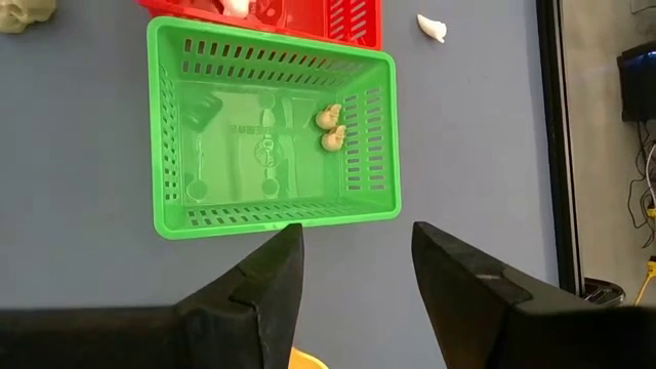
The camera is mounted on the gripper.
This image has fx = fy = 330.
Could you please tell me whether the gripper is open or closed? The gripper is open.
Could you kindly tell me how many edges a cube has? A cube has twelve edges.
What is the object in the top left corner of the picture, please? It looks like a cream-coloured model skull, partly cut off by the edge of the picture.
please estimate depth for the point at (612, 66)
Tell me briefly. Roughly 2.222 meters from the viewpoint.
What depth does the camera see the green basket at (273, 133) at? Answer in a sentence. It's about 0.248 meters away.
In this picture, how far from the camera is the point at (531, 295)? Answer in a sentence. The point at (531, 295) sits about 0.060 meters away.
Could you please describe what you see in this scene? A green plastic basket holding two small cream-coloured objects sits on a gray surface, with a red basket partly visible behind it. A few other pale objects lie around, and part of something orange shows at the bottom edge. Two black gripper fingers reach in from below, and there are some cables at the right.
Looking at this photo, what's the depth of the point at (21, 295)? Answer in a sentence. The camera is 0.182 meters from the point at (21, 295).
